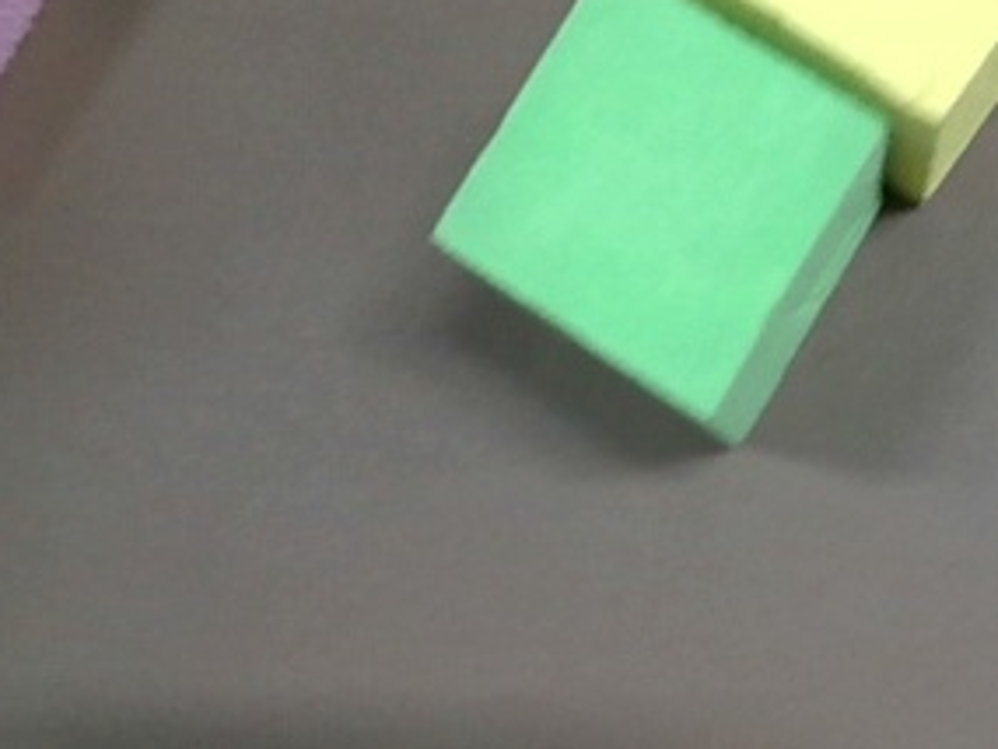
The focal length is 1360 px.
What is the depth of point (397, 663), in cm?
29.8
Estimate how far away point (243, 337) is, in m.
0.307
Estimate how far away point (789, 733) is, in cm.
28.4
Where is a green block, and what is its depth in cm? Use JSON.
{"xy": [670, 197], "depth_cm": 23.4}
